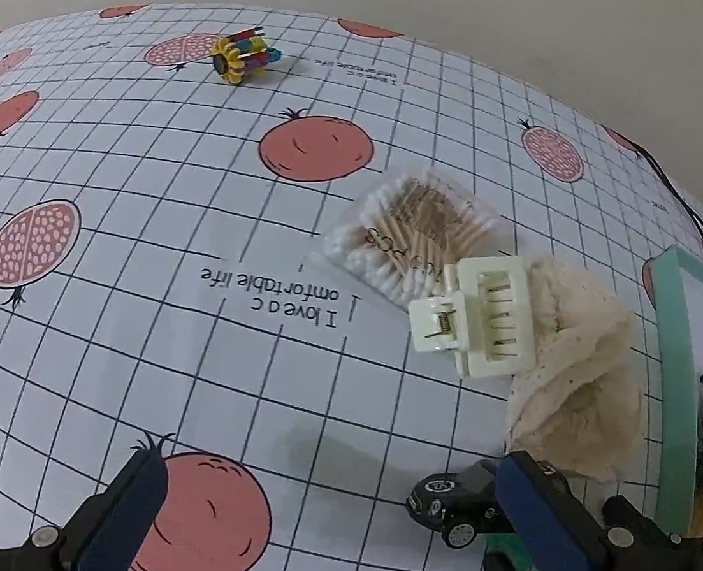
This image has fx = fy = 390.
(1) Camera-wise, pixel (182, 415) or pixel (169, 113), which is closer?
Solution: pixel (182, 415)
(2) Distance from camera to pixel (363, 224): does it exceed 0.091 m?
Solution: yes
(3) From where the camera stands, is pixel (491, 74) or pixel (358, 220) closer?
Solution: pixel (358, 220)
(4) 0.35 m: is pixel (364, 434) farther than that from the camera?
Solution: no
